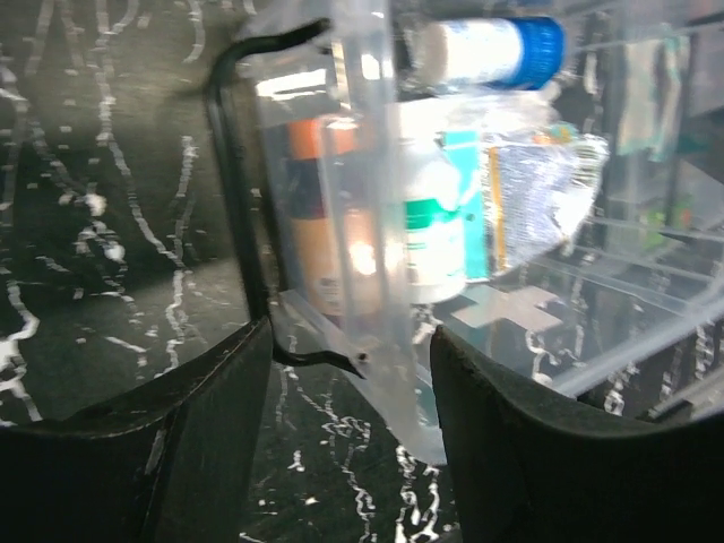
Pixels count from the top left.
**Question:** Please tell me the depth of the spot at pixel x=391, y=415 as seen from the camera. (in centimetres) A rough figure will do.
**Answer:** 14 cm

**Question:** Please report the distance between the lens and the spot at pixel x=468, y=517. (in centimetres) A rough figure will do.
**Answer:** 10 cm

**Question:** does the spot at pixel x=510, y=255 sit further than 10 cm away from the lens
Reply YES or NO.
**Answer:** YES

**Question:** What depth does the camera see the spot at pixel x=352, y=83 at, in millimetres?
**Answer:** 102 mm

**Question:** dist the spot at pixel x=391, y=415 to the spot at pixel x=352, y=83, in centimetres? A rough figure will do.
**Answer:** 10 cm

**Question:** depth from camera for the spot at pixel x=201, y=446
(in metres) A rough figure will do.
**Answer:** 0.08 m

